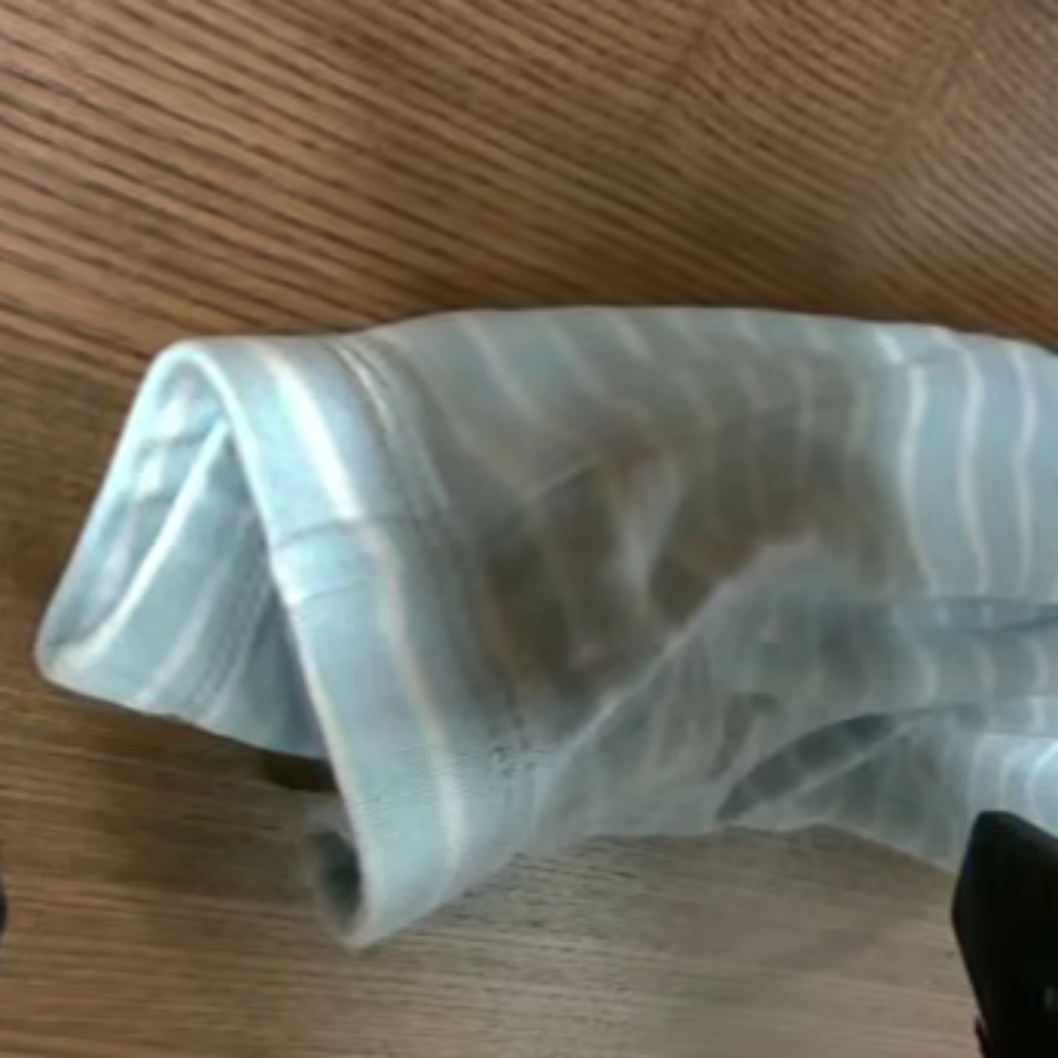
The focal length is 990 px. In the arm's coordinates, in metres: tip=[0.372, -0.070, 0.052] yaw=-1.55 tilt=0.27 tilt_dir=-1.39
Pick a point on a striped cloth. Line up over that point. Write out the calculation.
Striped cloth: at (644, 571)
Spot straight below the gripper: (395, 634)
Error right in the picture ≈ 0.041 m
Error up in the picture ≈ 0.000 m
Picture right, in the arm's axes = (cos(yaw), sin(yaw)) = (cos(-1.55), sin(-1.55)) = (0.021, -1.000)
Picture up, in the arm's axes = (-sin(yaw), cos(yaw)) = (1.000, 0.021)
Move = error right × picture right + error up × picture up = 0.041 × (0.021, -1.000) + 0.000 × (1.000, 0.021) = (0.001, -0.041) m
Goal = tip + move = (0.372, -0.070) + (0.001, -0.041) = (0.373, -0.111) m
Distance to move = √(0.001² + (-0.041)²) = 0.041 m
Already lined up (within 0.02 m)? 0.041 ≥ 0.02, so no
